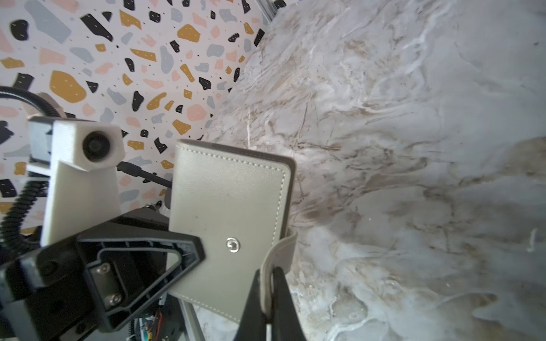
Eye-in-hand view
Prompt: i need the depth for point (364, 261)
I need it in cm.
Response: The z-distance from the camera to point (364, 261) is 20.1cm.

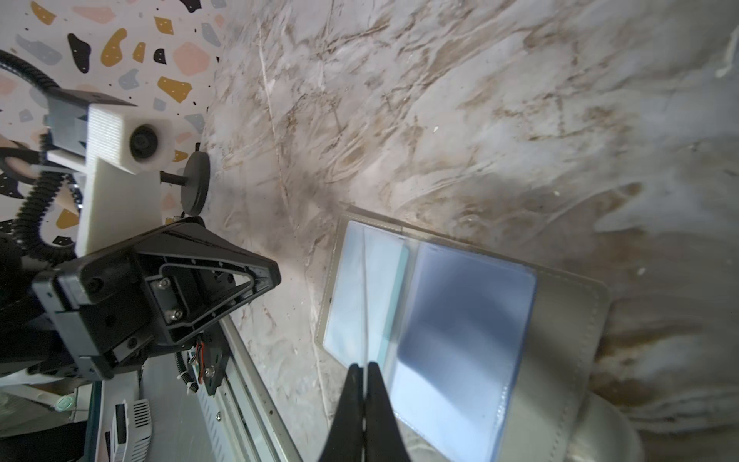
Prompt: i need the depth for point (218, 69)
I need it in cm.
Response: The z-distance from the camera to point (218, 69) is 48.2cm.

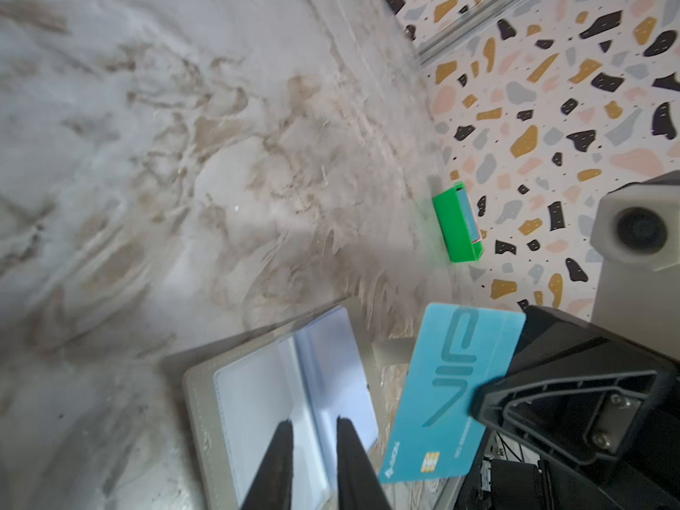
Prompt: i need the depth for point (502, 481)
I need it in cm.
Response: The z-distance from the camera to point (502, 481) is 38.0cm.

